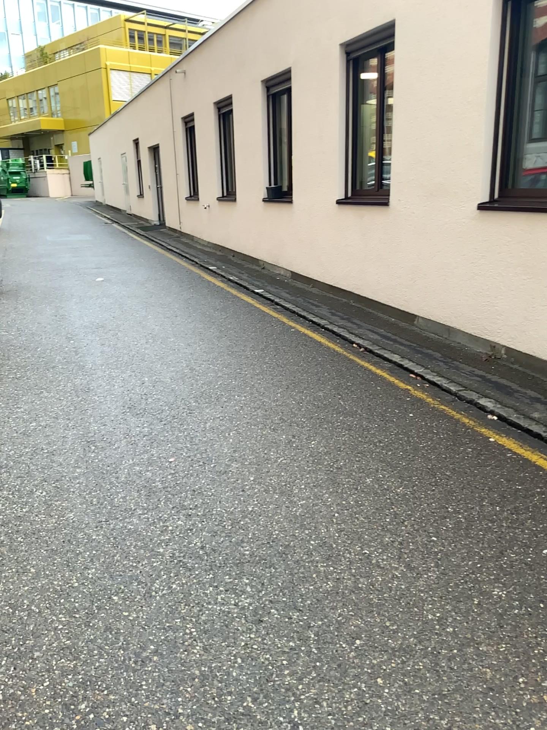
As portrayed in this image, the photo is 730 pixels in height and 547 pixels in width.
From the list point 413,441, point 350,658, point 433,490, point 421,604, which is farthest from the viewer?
point 413,441

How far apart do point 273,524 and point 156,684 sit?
3.24ft

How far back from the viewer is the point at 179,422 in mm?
3912

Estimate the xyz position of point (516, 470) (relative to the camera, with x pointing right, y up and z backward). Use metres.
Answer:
(1.34, -0.62, -3.33)

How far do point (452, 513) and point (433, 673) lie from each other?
1.03m

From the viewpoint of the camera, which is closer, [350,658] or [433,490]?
[350,658]

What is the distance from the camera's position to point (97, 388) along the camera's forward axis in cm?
447

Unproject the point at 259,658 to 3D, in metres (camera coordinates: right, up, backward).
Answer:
(-0.04, -1.00, -2.00)

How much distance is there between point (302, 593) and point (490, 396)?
8.58 ft

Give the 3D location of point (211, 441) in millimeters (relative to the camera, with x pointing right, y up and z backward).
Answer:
(-368, -509, -3629)

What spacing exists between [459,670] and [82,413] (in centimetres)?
284

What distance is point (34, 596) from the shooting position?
228 cm

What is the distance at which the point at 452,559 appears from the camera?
255cm

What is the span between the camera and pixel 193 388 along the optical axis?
4520 millimetres

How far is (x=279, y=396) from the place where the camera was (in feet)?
14.4

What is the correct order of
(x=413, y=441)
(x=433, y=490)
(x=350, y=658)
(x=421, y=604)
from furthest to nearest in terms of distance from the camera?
(x=413, y=441) → (x=433, y=490) → (x=421, y=604) → (x=350, y=658)

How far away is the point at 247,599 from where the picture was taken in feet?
7.50

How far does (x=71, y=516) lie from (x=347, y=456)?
1530 mm

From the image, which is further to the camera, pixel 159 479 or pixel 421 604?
pixel 159 479

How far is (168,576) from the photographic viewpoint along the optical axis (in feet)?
7.91

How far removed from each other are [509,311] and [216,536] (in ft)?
10.9

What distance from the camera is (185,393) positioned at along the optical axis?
4.41 meters

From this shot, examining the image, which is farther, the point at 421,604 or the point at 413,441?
the point at 413,441
